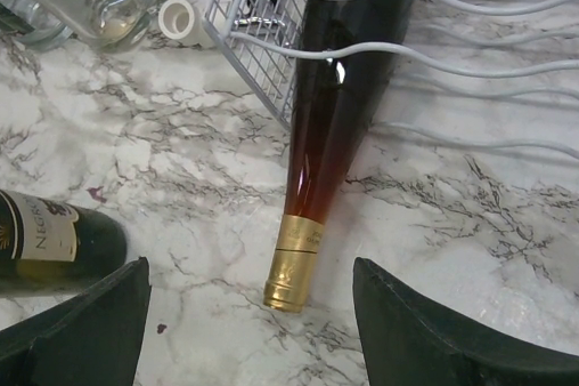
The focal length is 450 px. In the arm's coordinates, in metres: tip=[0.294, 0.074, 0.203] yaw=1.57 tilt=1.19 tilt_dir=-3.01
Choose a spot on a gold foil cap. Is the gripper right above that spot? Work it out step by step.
Gold foil cap: pixel (300, 234)
Spot straight below the gripper: (347, 312)
Gap right in the picture ≈ -0.019 m
Gap up in the picture ≈ 0.048 m
Picture right, in the arm's axes = (cos(yaw), sin(yaw)) = (cos(1.57), sin(1.57)) = (0.001, 1.000)
Picture up, in the arm's axes = (-sin(yaw), cos(yaw)) = (-1.000, 0.001)
Move = gap right × picture right + gap up × picture up = -0.019 × (0.001, 1.000) + 0.048 × (-1.000, 0.001) = (-0.048, -0.019) m
Target = tip + move = (0.294, 0.074) + (-0.048, -0.019) = (0.246, 0.055) m
Distance to move = √((-0.048)² + (-0.019)²) = 0.052 m
Lined up (within 0.02 m)? 0.052 ≥ 0.02, so no
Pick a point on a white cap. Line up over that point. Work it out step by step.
White cap: pixel (178, 19)
Spot straight below the gripper: (347, 312)
Gap right in the picture ≈ -0.120 m
Gap up in the picture ≈ 0.247 m
Picture right, in the arm's axes = (cos(yaw), sin(yaw)) = (cos(1.57), sin(1.57)) = (0.001, 1.000)
Picture up, in the arm's axes = (-sin(yaw), cos(yaw)) = (-1.000, 0.001)
Move = gap right × picture right + gap up × picture up = -0.120 × (0.001, 1.000) + 0.247 × (-1.000, 0.001) = (-0.247, -0.120) m
Target = tip + move = (0.294, 0.074) + (-0.247, -0.120) = (0.047, -0.046) m
Distance to move = √((-0.247)² + (-0.120)²) = 0.275 m
Already lined up (within 0.02 m)? 0.275 ≥ 0.02, so no
